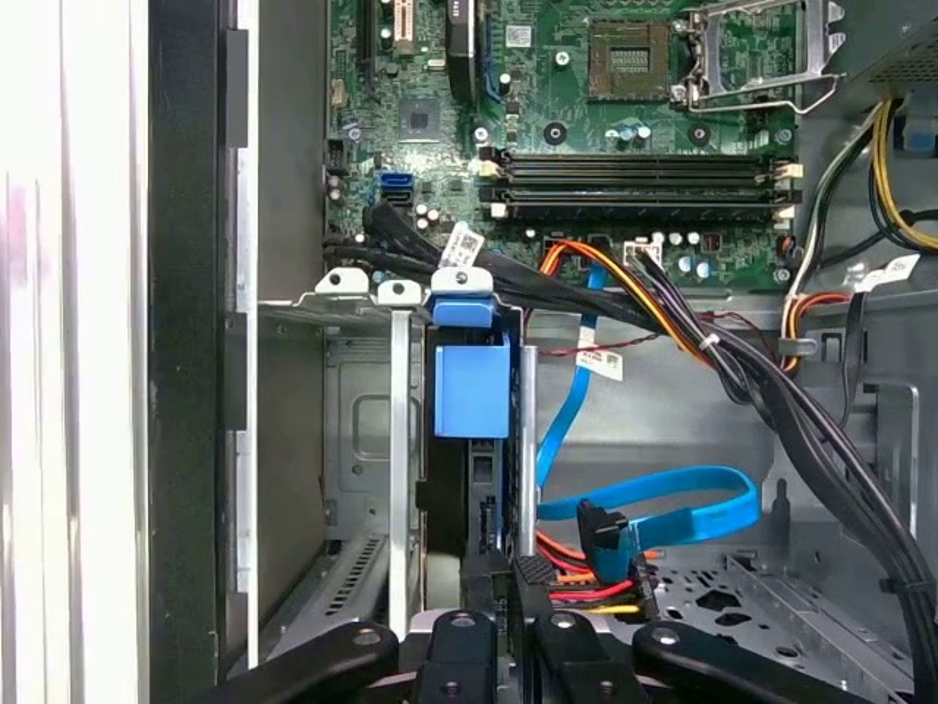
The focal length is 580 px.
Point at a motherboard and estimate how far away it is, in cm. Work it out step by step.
Pixel: (529, 121)
Opposite edges: (329, 138), (795, 146)
Size in pixels = √((795 − 329)² + (146 − 138)²) = 466 px
Actual size ≈ 24.2 cm
Depth = focal length × actual size / size in pixels = 580 × 24.2 / 466 = 30.1 cm
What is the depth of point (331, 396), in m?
0.320
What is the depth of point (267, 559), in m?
0.214
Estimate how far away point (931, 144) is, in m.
0.307
